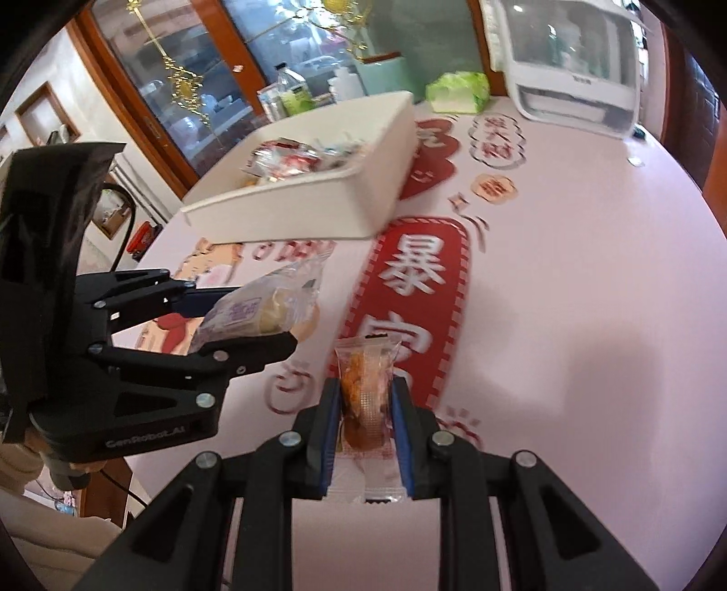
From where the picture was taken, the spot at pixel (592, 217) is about 204 millimeters away.
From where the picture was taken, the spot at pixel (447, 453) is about 68 millimeters away.
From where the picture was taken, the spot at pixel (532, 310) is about 184 millimeters away.
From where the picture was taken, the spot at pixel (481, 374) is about 174 millimeters away.
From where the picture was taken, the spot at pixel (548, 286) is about 188 millimeters away.
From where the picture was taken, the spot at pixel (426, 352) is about 195 millimeters away.
